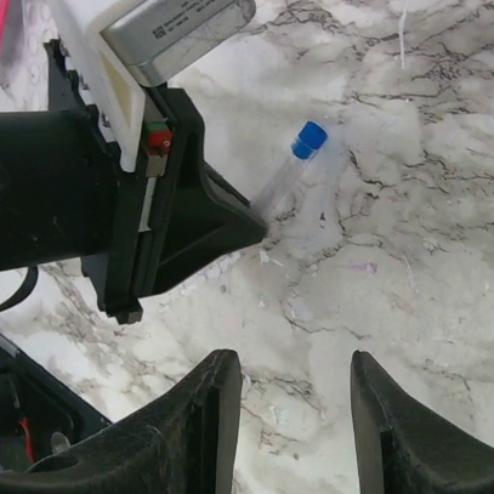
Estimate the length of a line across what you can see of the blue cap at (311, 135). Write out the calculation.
Actual span ≈ 2.0 cm
Edge pixels: (294, 154), (321, 126)
Span in pixels = sqrt((321 - 294)^2 + (154 - 126)^2) = 39 px
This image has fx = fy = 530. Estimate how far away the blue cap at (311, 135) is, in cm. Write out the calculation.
Depth = focal length * actual span / span in pixels = 530 * 2.0 / 39 = 27.2 cm
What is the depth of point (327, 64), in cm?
26.7
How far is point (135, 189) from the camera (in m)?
0.179
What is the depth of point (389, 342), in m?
0.267
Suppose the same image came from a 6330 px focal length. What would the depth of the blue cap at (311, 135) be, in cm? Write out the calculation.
Depth = focal length * actual span / span in pixels = 6330 * 2.0 / 39 = 324.6 cm
